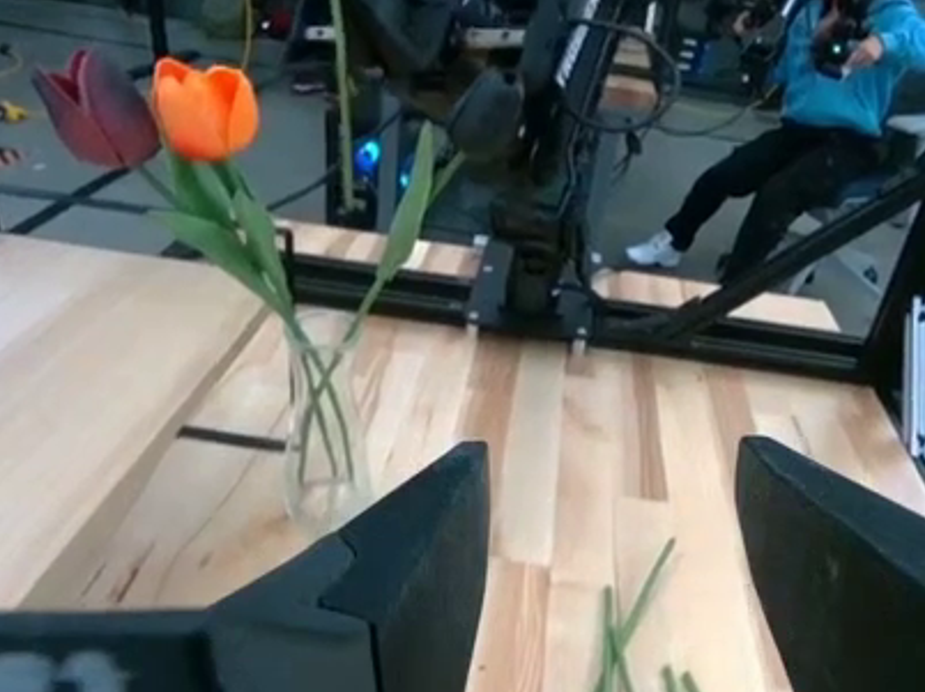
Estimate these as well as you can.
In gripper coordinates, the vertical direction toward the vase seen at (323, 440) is down.
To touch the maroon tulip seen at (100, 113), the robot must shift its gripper 195 mm to the left, 40 mm up and 218 mm forward.
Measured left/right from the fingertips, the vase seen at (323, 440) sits 167 mm to the left.
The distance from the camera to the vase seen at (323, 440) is 506 mm.
